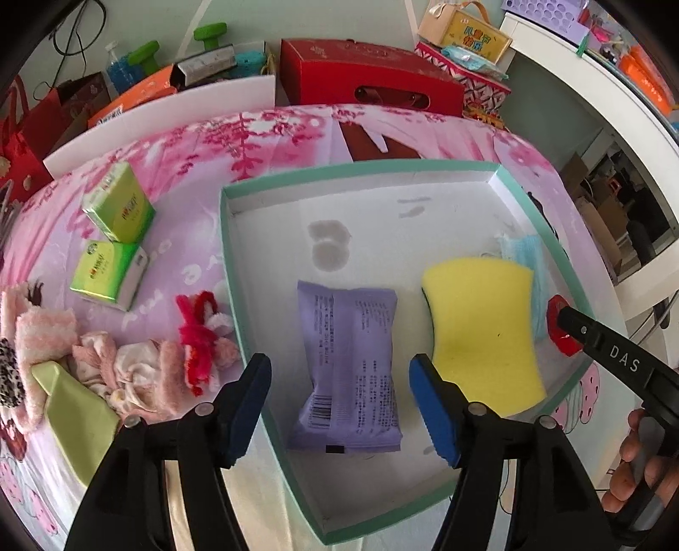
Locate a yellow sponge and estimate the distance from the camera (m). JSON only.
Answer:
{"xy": [482, 331], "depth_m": 0.131}

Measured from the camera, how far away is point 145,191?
0.19 meters

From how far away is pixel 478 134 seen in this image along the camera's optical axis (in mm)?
309

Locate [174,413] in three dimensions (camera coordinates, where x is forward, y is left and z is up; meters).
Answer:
(0.108, 0.088, -0.065)

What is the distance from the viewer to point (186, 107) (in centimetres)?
23.6

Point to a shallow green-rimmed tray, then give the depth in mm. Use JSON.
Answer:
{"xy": [229, 254], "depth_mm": 154}

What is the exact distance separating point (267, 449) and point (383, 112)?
383 mm

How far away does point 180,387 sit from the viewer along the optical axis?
0.12 m

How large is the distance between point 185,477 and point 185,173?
25.3 cm

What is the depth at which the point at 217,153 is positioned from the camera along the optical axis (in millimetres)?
219

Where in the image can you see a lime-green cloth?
(81, 420)

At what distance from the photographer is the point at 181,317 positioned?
15.1cm

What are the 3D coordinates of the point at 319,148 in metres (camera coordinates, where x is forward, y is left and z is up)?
(0.236, 0.019, 0.146)

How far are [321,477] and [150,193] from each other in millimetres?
273

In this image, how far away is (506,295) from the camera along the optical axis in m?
0.14

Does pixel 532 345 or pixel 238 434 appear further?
pixel 532 345

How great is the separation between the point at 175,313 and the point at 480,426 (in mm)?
178

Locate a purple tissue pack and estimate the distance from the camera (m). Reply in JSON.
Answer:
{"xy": [346, 369], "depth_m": 0.129}

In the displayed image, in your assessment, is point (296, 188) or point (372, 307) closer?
point (372, 307)

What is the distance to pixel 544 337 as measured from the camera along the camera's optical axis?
165 millimetres

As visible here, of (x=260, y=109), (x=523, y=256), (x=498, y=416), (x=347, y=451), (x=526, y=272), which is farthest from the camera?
(x=260, y=109)
